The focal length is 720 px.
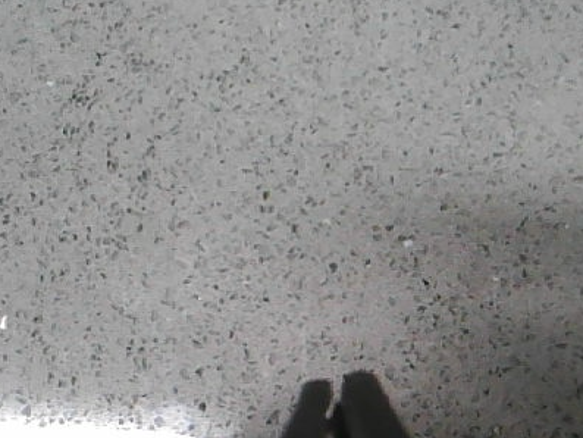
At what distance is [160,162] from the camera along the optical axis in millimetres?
250

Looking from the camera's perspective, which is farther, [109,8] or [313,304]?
[109,8]

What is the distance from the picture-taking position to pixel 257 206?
0.245 metres

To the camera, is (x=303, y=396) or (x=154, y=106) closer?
(x=303, y=396)

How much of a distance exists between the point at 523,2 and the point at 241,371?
0.527 ft

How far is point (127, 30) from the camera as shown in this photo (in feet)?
0.852

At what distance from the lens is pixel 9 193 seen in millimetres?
250

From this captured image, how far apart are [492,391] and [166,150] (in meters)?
0.135

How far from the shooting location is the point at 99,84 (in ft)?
0.841

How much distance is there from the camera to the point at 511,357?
23.0cm

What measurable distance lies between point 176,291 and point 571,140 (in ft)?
0.469

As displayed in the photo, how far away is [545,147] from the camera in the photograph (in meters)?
0.243

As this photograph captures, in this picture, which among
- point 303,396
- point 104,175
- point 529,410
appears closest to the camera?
point 303,396

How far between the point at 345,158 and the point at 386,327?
0.059m

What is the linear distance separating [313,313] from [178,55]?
10.2 centimetres

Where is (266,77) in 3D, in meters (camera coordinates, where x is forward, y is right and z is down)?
(0.253, -0.009, -0.049)

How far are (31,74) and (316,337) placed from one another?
13.3 cm

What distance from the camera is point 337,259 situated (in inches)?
9.43

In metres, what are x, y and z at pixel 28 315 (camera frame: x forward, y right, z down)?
(0.242, -0.085, 0.031)

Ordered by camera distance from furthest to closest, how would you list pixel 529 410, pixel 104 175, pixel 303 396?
pixel 104 175, pixel 529 410, pixel 303 396

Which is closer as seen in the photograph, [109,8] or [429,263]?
[429,263]

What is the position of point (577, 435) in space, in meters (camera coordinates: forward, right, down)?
(0.224, 0.091, 0.069)

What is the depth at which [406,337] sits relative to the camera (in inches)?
9.19
